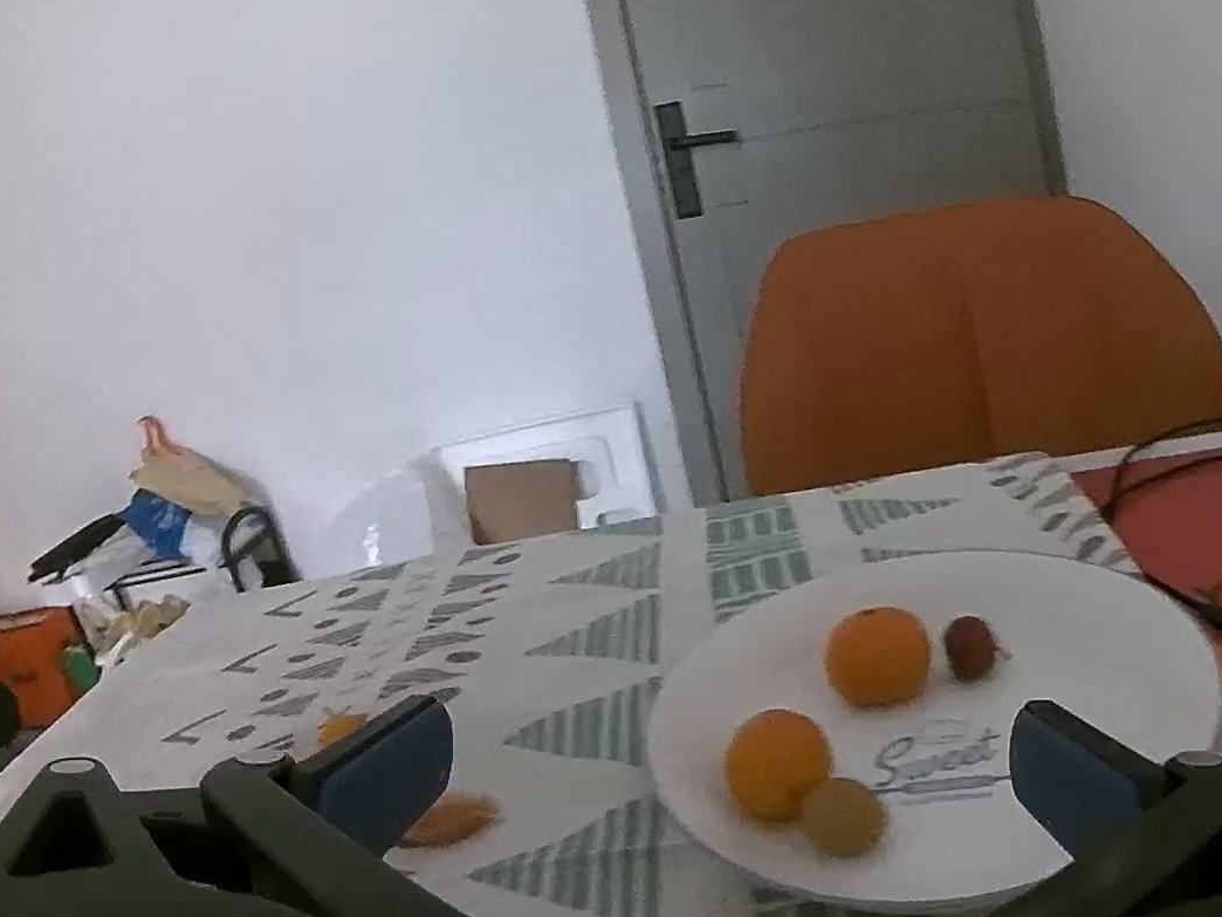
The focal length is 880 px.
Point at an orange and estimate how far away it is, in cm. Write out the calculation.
Location: (775, 754)
Edge pixels: (740, 807), (808, 719)
Apparent span = √((808 − 740)² + (807 − 719)²) = 111 px
Real span ≈ 3.8 cm
Distance = focal length × real span ÷ apparent span = 880 × 3.8 ÷ 111 = 30.1 cm
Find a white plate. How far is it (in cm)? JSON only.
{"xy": [1100, 643], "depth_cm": 32.0}
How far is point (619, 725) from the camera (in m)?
0.372
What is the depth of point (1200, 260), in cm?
116.6
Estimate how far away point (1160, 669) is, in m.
0.285
